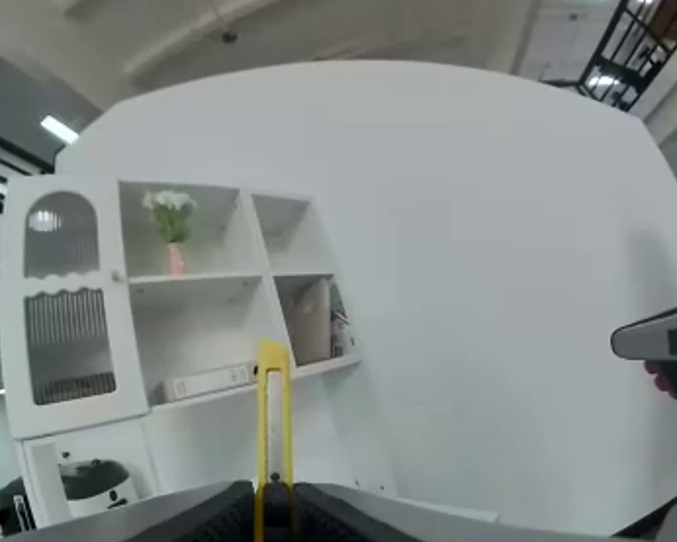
Question: how far away is the point at [474, 108] from the camera in this shot
Answer: 145.2 cm

Question: Depth of the point at [143, 329] from the viewer?
Answer: 75.7 cm

Question: At which pixel can you see a yellow utility knife, and how far away, in centimeters?
Answer: [270, 429], 10.0 cm

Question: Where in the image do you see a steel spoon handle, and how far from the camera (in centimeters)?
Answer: I don't see any steel spoon handle in this image.

